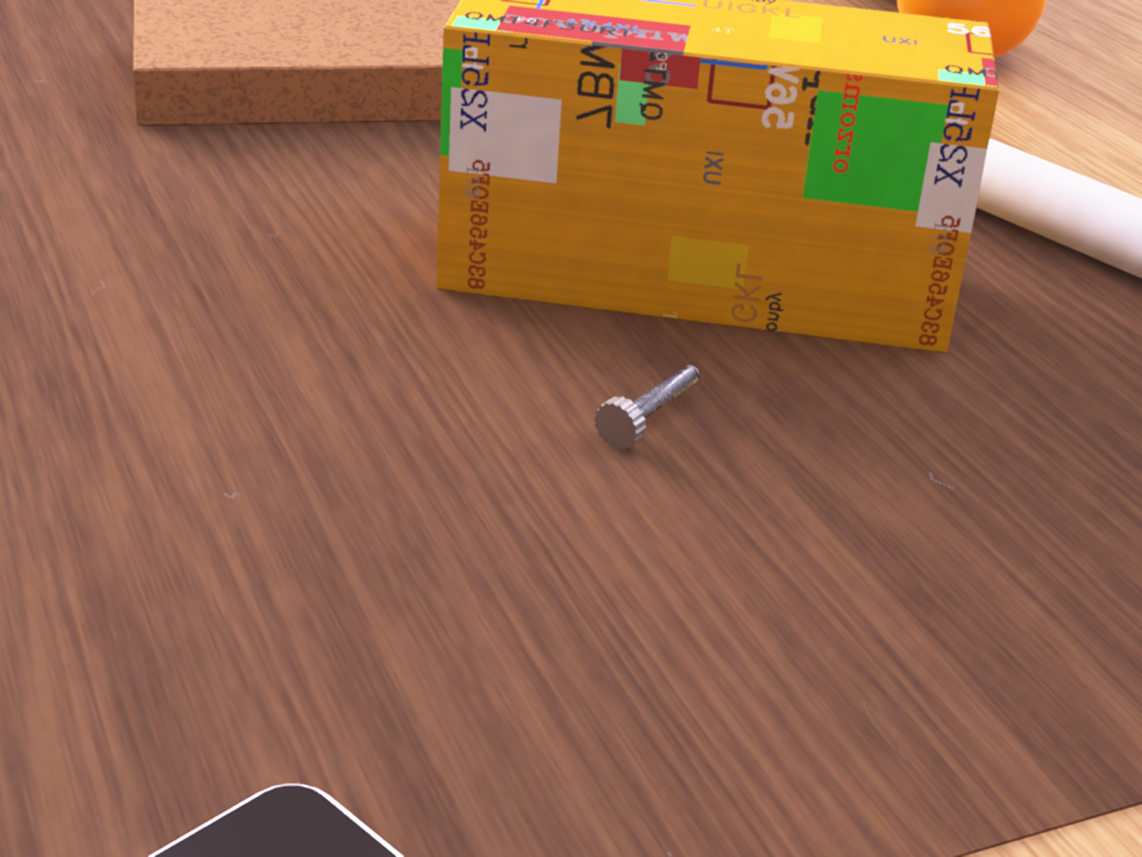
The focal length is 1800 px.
### Checking: how far is the spot at column 826, row 333 from my camera right now (meters)? Number only.
0.568

### What's the z-distance of the box at pixel column 716, row 162 from the camera (meters)? Number only.
0.544

### Compute the depth of the bolt at pixel column 630, row 417 in camera coordinates. Measure in meters. Number only.
0.498

### Is the camera more than 0.5 m away from the spot at column 892, row 3? (yes/no)
yes

### Depth difference? the spot at column 240, row 5 vs. the spot at column 490, row 238. Measure in meters. Number only.
0.164

### Depth of the spot at column 430, row 502 from the viewer (meters)? Number only.
0.478

### What's the length of the vector from the spot at column 490, row 238 to the box at pixel column 716, row 162 (meters)? Number only.
0.076

